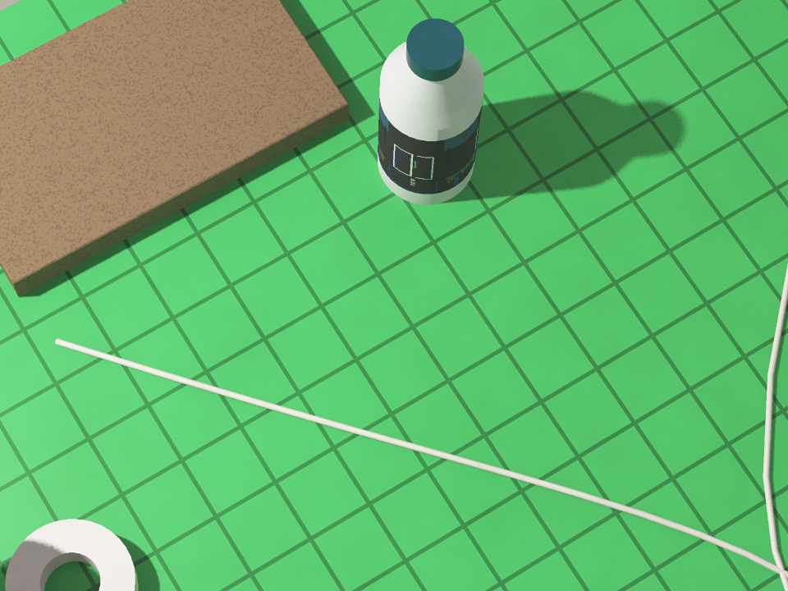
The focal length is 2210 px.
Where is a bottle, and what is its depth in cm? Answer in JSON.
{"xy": [429, 114], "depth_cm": 116.5}
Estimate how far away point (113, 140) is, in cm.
125.2
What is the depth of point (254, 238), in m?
1.256
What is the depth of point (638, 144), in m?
1.282
